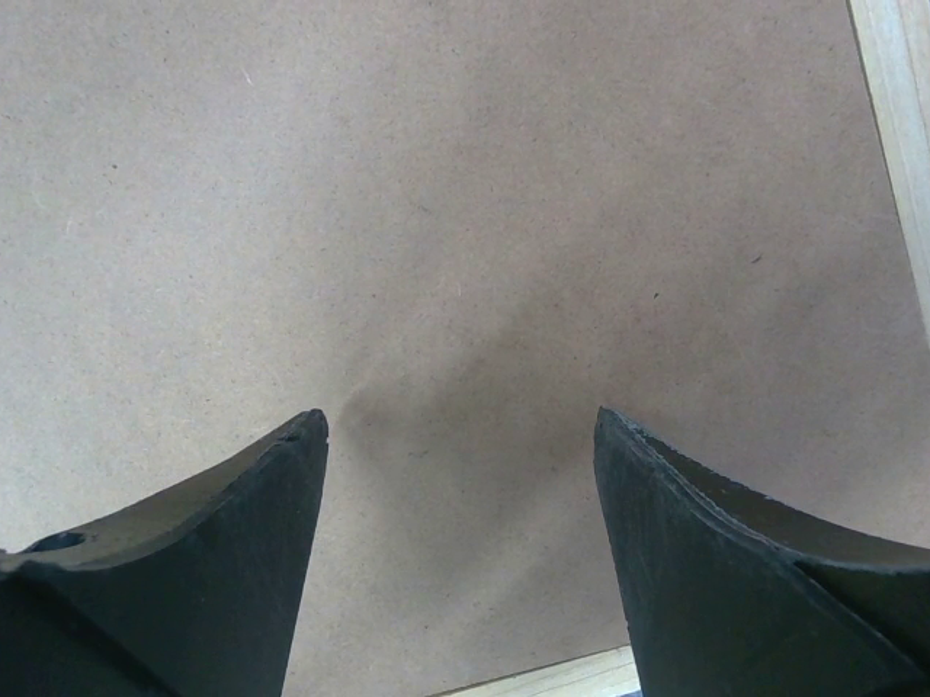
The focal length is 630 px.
Q: how far till the fingertips are even with the wooden strip at 895,32
Give it in inches.
A: 2.4 inches
Q: Give the horizontal offset in the image from the fingertips to the wooden strip at 895,32. Give it in inches.
A: 3.9 inches to the right
